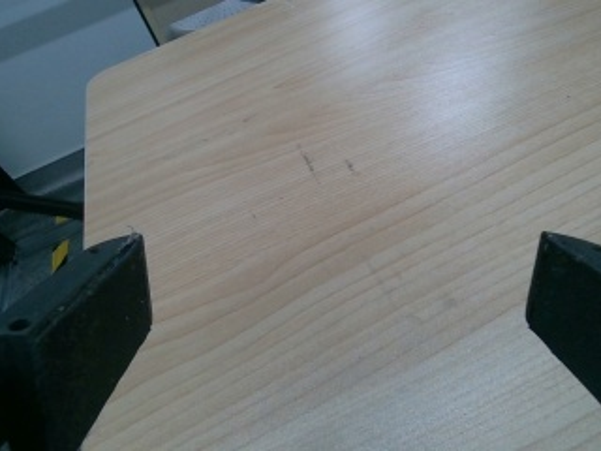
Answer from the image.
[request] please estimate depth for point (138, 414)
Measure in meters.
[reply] The depth is 0.178 m.
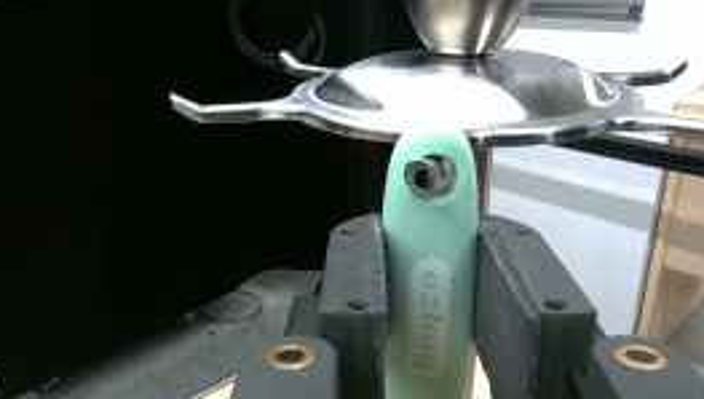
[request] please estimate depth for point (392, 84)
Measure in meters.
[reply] The depth is 0.135 m.
